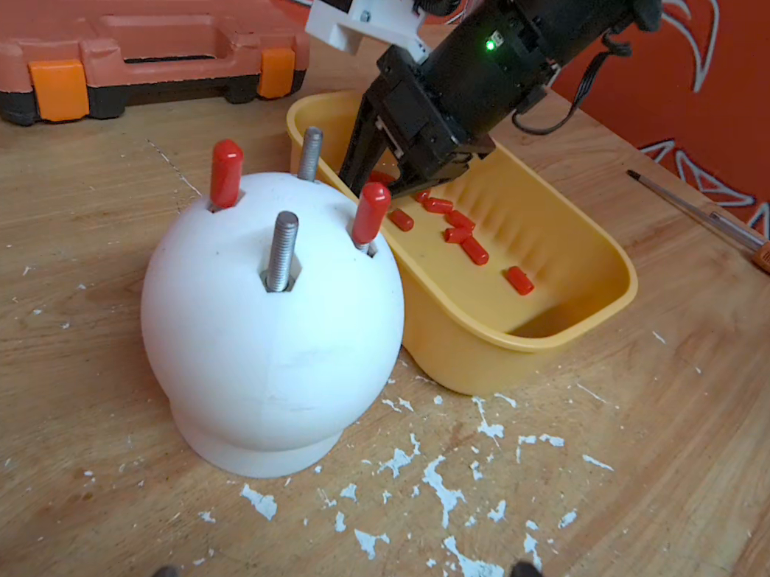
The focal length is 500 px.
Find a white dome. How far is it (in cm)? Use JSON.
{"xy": [272, 340], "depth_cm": 17.7}
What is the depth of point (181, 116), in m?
0.43
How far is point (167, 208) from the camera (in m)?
0.35
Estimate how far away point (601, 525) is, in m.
0.27
